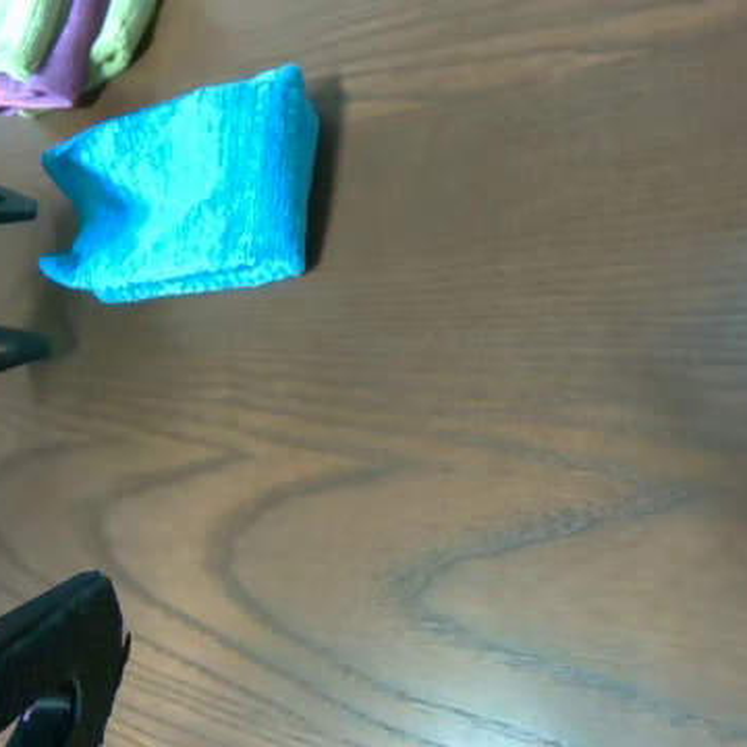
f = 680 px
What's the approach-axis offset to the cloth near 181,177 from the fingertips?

Estimated 11.0 in.

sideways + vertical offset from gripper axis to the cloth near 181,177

5.1 in to the left and 0.7 in up to line up with the cloth near 181,177.

